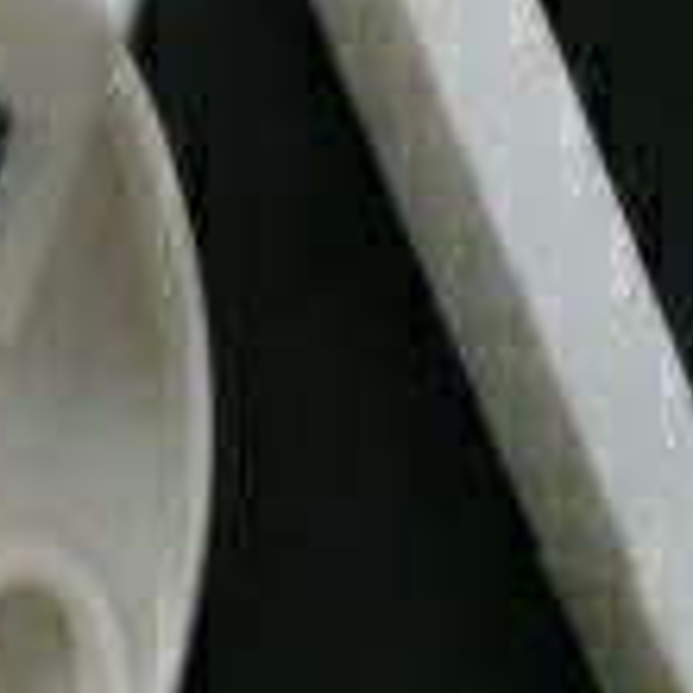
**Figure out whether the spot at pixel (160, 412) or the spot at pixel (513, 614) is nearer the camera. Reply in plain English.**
Between the spot at pixel (513, 614) and the spot at pixel (160, 412), the one more in the foreground is the spot at pixel (160, 412).

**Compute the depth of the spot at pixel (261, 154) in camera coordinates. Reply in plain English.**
The spot at pixel (261, 154) is at a depth of 18.9 centimeters.

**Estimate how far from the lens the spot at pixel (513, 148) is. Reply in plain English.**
The spot at pixel (513, 148) sits 17.5 centimeters from the camera.

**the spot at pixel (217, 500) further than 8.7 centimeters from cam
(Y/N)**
Y

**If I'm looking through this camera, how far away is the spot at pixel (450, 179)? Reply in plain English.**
The camera is separated from the spot at pixel (450, 179) by 17.9 centimeters.

